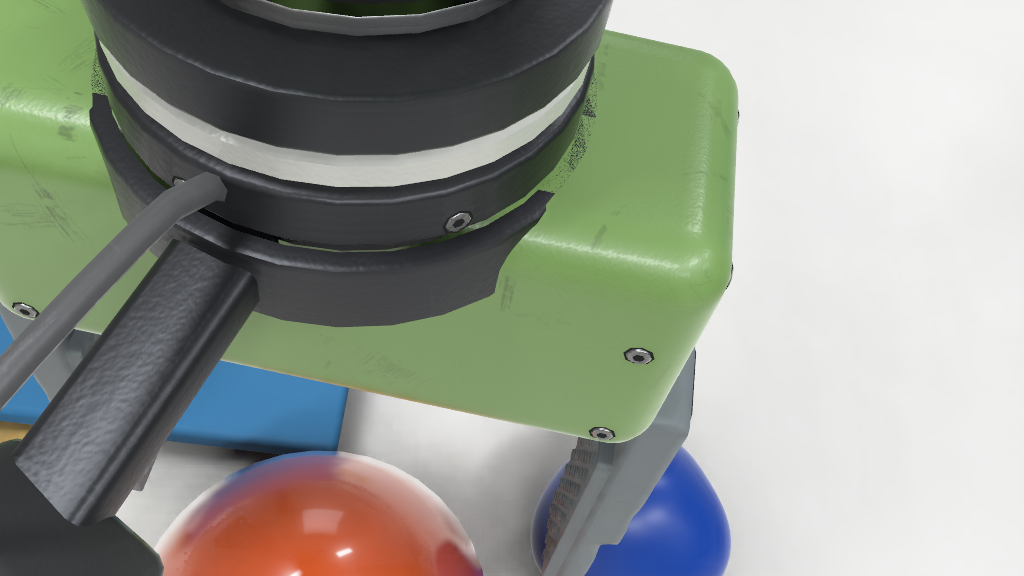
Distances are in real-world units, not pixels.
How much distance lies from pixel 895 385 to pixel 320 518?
0.823 ft

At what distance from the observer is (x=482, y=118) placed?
103 millimetres

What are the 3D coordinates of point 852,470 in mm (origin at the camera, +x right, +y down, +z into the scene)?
(127, 68, 363)

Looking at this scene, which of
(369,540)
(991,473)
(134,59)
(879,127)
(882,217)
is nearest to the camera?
(134,59)

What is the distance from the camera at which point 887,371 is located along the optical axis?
0.391 m

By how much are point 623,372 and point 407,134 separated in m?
0.056

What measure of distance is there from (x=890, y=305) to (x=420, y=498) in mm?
239

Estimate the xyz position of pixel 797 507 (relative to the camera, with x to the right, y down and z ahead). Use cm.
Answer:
(10.3, 7.9, 35.2)

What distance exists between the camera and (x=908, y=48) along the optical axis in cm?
51.2

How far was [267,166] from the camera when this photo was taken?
0.105m

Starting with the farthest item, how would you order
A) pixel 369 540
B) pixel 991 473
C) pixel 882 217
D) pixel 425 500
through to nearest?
pixel 882 217 → pixel 991 473 → pixel 425 500 → pixel 369 540

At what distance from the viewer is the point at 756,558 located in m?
0.338

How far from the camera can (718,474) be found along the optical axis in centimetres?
35.5

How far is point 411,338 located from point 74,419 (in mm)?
50

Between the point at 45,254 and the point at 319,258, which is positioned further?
the point at 45,254

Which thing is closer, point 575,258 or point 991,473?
point 575,258

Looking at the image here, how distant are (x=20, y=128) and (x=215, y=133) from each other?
0.035 meters

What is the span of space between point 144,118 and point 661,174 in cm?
6.5

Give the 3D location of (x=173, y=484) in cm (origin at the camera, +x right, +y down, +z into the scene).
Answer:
(-11.3, 6.6, 32.5)

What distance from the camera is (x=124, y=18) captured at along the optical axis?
3.84 inches

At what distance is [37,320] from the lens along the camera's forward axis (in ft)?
0.294

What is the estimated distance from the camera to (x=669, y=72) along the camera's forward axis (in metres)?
0.141

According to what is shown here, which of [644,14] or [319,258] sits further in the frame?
[644,14]
